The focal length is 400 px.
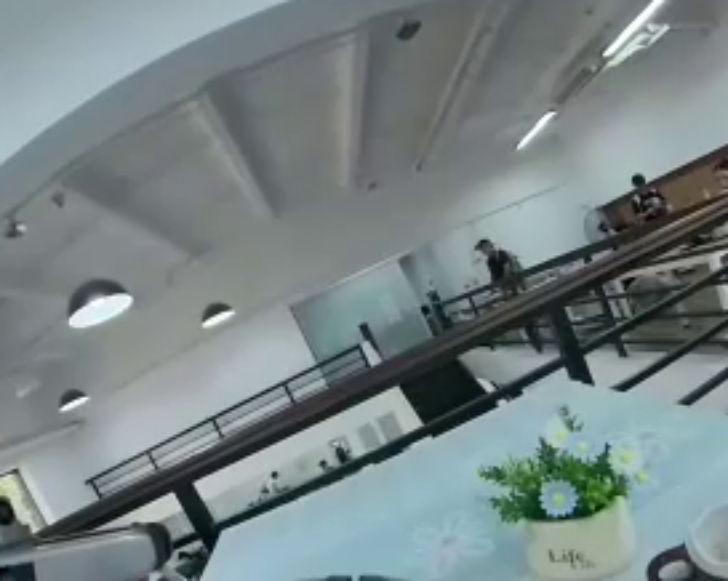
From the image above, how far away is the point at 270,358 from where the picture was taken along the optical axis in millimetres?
5585

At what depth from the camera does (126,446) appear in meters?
5.115

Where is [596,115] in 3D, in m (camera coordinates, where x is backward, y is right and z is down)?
(-5.479, 3.375, -2.673)

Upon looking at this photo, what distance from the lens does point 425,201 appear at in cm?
573.4

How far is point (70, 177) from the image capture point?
10.169ft

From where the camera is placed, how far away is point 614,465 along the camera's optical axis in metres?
0.318

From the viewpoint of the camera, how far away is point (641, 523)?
391mm

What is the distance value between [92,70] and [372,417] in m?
4.840

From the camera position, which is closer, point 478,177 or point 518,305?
point 518,305

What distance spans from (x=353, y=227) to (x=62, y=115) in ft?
14.888

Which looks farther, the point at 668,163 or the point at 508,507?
the point at 668,163

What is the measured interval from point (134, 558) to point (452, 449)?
872mm

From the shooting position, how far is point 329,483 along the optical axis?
1.093 m

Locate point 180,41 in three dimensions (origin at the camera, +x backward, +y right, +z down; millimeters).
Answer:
(-1248, -610, -876)

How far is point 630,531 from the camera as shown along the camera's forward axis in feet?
1.161

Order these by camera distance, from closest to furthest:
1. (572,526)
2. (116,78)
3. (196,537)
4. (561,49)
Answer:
(572,526) → (196,537) → (116,78) → (561,49)

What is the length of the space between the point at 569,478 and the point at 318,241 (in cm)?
537.1

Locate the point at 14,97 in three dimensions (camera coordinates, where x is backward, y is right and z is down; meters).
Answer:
(-1.177, -1.258, -0.777)

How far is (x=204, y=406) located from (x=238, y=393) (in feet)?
1.825

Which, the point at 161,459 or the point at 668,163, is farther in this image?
the point at 161,459

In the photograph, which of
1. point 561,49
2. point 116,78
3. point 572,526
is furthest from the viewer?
point 561,49

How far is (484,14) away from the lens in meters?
3.724

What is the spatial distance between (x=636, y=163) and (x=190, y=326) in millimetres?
6672
